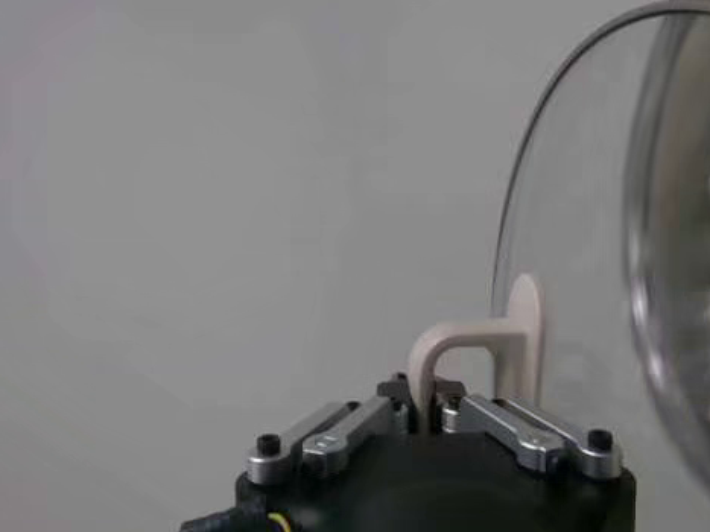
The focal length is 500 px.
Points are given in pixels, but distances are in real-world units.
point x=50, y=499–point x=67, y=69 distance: 19.8 in.
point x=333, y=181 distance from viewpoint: 21.4 in.
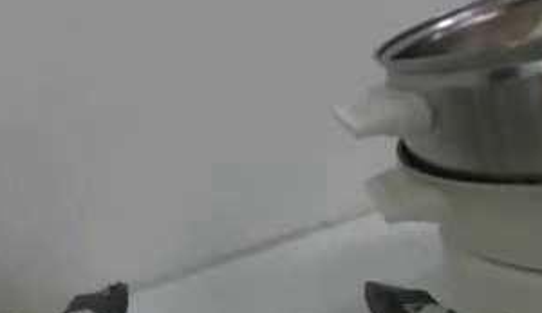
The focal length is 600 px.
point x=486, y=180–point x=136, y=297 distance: 19.6 in.
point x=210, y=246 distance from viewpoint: 29.5 in.
